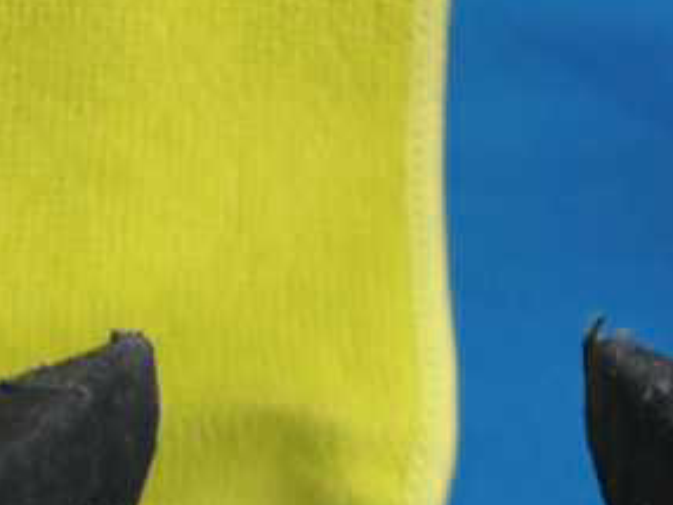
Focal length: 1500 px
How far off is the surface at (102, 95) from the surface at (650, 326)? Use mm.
They're about 99 millimetres apart.

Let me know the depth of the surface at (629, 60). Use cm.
Looks like 26.4 centimetres.

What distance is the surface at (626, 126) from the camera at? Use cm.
Looks like 26.1 centimetres.

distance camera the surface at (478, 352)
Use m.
That's 0.248 metres.

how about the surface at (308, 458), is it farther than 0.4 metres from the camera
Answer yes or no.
No.

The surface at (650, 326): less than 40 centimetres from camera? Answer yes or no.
Yes.

